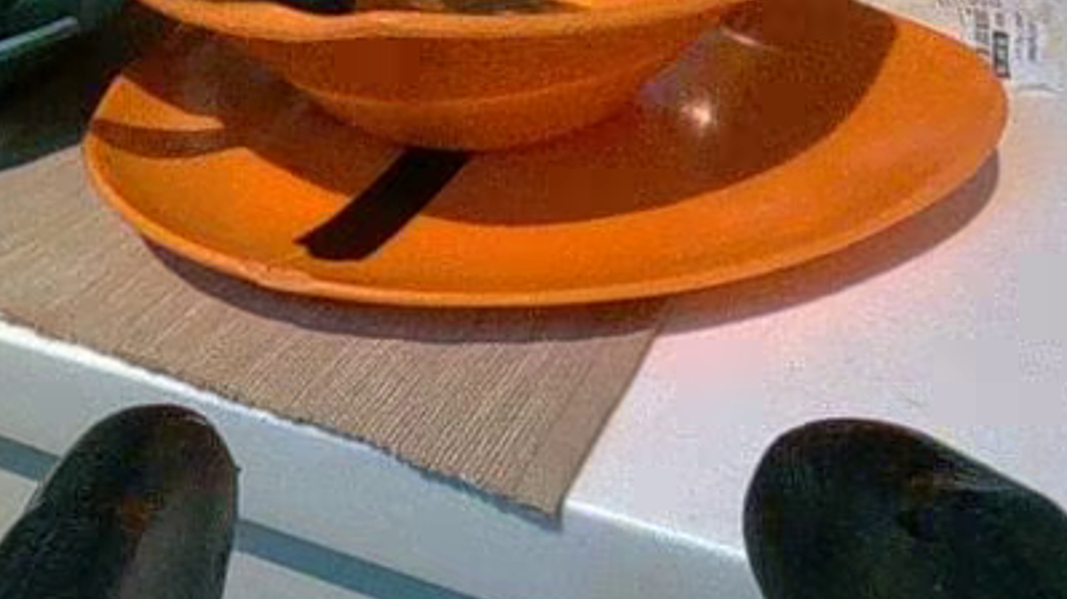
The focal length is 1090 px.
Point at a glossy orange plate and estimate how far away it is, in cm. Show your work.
Position in the image: (822, 116)
Edge pixels: (99, 188), (1003, 122)
Span in pixels = sqrt((1003 - 99)^2 + (188 - 122)^2) = 906 px
Actual span ≈ 20.5 cm
Distance from the camera = focal length * actual span / span in pixels = 1090 * 20.5 / 906 = 24.7 cm
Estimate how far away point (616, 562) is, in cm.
18.8
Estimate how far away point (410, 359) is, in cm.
22.0
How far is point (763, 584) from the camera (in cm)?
10.4
